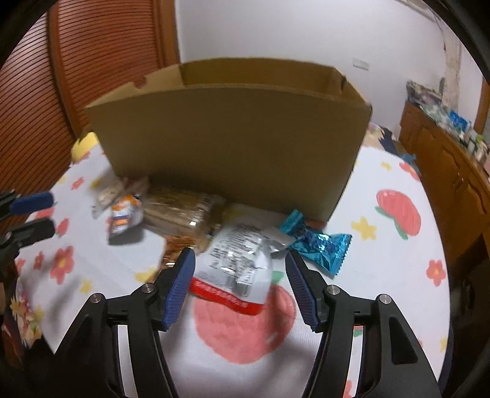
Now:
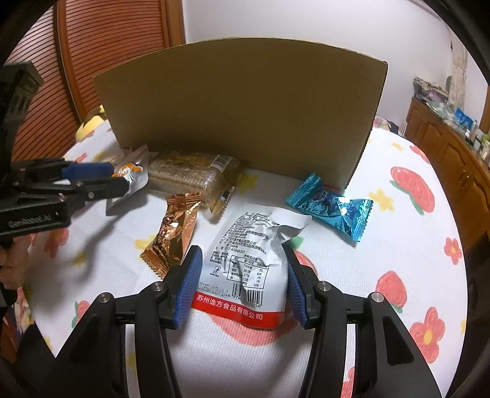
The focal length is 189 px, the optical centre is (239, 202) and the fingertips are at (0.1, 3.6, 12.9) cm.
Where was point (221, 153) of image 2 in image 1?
[208, 191]
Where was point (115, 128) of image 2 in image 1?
[110, 156]
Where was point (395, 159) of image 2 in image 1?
[383, 181]
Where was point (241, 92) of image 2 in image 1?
[227, 134]
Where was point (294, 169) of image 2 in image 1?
[277, 205]
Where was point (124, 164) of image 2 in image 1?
[124, 196]
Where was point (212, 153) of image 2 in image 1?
[199, 191]
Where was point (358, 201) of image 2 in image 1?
[337, 236]
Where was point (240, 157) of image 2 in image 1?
[226, 193]
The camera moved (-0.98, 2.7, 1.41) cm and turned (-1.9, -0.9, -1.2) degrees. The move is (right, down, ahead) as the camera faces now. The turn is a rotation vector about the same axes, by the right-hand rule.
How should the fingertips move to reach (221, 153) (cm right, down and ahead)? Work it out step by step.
Match in image 1: (208, 191)
Lens distortion: small
Corrected for the turn = (208, 191) rotated by (1.9, 0.9, 1.2) degrees = (211, 184)
Parallax in y = 184 - 153 = 31 px
Pixels from centre = 184 - 202 = -18 px
Depth = (focal length * move down - pixels from centre * move ahead) / parallax = (189 * 2.7 - (-18) * 1.41) / 31 = (510.3 - (-25.38)) / 31 = 535.68 / 31 = 17.3 cm
Right of the camera = (x - centre x) * depth / focal length = (221 - 239) * 17.3 / 189 = -1.6 cm
Down from the camera = (y - centre y) * depth / focal length = (153 - 202) * 17.3 / 189 = -4.5 cm
Offset = (right, down, depth) - fingertips = (-1.6, -4.5, 17.3) - (0.1, 3.6, 12.9) = (-1.7, -8.1, 4.4) cm
Between the fingers? no
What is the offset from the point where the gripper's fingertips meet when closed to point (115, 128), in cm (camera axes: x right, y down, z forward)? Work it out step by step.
Match in image 1: (110, 156)
Lens distortion: too large to triangulate
Depth by eye ~ 20.7 cm
Right of the camera ~ -17.4 cm
Down from the camera ~ -10.4 cm
Offset = (right, down, depth) - fingertips = (-17.4, -10.4, 20.7) - (0.1, 3.6, 12.9) = (-17.5, -14.0, 7.8) cm
Between the fingers? no
